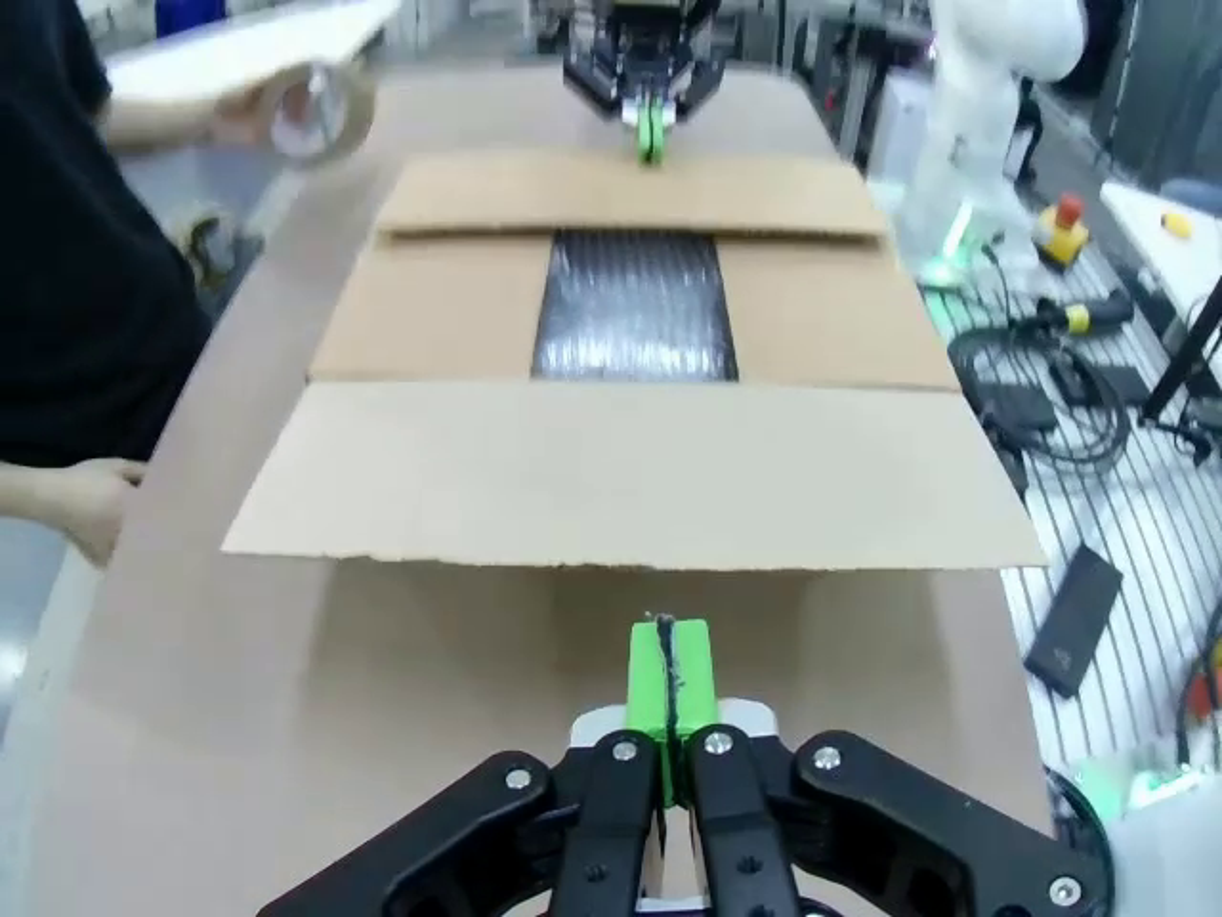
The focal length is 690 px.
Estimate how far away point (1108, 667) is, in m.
0.482
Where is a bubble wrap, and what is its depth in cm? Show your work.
Pixel: (634, 306)
Endpoints: (542, 305), (725, 308)
Span in the image = sqrt((725 - 542)**2 + (308 - 305)**2) = 183 px
Physical span ~ 10.4 cm
Depth = focal length * physical span / span in the image = 690 * 10.4 / 183 = 39.2 cm
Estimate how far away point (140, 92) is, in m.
1.026
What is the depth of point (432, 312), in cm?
37.7
